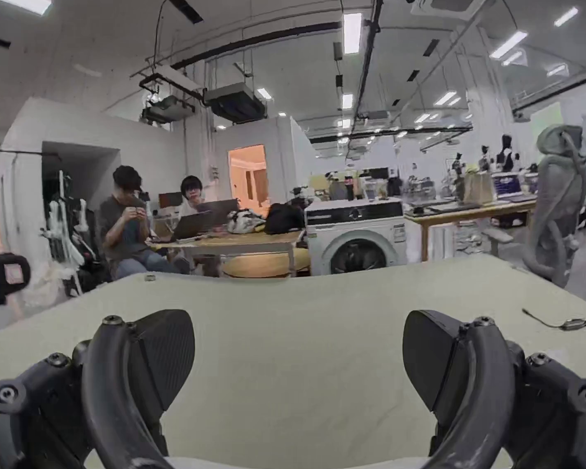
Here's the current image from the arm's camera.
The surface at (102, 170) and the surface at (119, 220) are 14 ft apart.
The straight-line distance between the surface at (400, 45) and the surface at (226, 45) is 18 ft.
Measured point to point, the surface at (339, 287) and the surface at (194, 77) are 22 ft apart.
